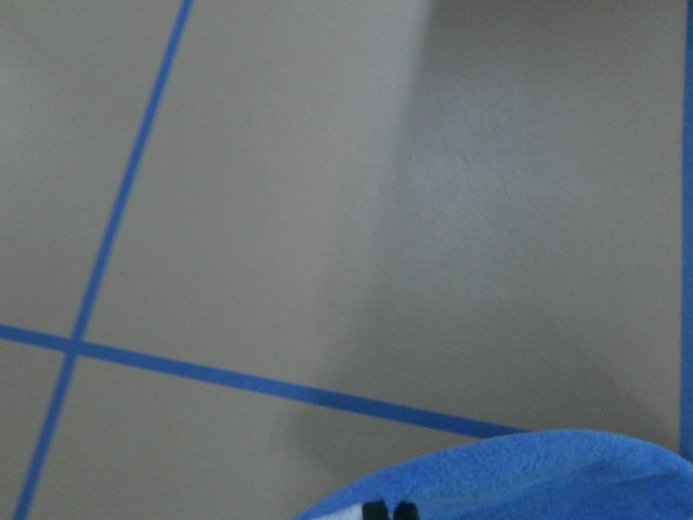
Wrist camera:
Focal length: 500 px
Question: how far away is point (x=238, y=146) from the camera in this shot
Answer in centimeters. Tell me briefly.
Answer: The camera is separated from point (x=238, y=146) by 37.5 cm.

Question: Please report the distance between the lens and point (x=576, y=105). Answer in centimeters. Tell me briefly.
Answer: The distance from the camera to point (x=576, y=105) is 34.8 cm.

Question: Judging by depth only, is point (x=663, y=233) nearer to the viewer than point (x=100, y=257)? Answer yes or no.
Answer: Yes.

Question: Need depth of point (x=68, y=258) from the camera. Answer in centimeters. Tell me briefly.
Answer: The distance from the camera to point (x=68, y=258) is 36.9 cm.

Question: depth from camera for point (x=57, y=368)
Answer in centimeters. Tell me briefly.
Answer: Point (x=57, y=368) sits 34.6 cm from the camera.

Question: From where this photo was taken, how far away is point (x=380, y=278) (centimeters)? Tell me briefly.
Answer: Point (x=380, y=278) has a depth from the camera of 33.3 cm.

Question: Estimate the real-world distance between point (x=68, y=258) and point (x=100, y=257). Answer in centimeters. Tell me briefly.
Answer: In the real scene, point (x=68, y=258) and point (x=100, y=257) are separated by 2.5 cm, point to point.

